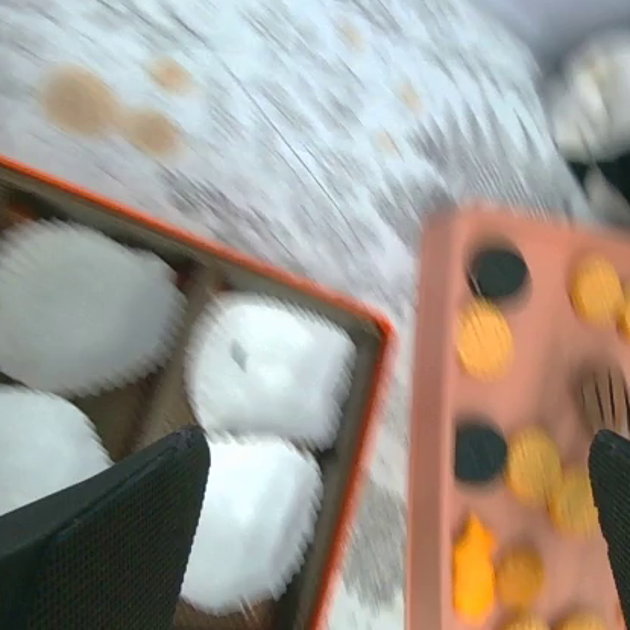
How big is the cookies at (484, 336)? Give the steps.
Physical size ≈ 5.4 cm
Edges: (484, 301), (484, 380)
Size in the image = 380 - 301 = 79 px
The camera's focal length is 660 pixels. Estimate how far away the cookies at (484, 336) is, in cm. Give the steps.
Depth = focal length * physical size / size in the image = 660 * 5.4 / 79 = 45.1 cm
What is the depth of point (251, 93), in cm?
41.0
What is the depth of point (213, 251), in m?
0.34
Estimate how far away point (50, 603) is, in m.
0.08
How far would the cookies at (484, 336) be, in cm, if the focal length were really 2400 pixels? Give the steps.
Depth = focal length * physical size / size in the image = 2400 * 5.4 / 79 = 164.1 cm
